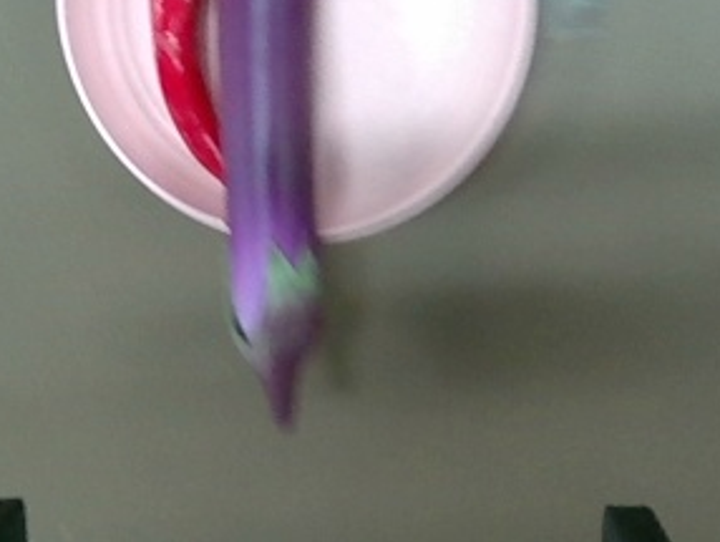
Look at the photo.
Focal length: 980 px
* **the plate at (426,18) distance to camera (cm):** 39.8
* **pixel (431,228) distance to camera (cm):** 42.3
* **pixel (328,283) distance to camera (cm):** 43.7
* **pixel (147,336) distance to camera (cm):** 45.7
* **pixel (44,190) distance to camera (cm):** 44.8
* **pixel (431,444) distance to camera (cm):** 44.8
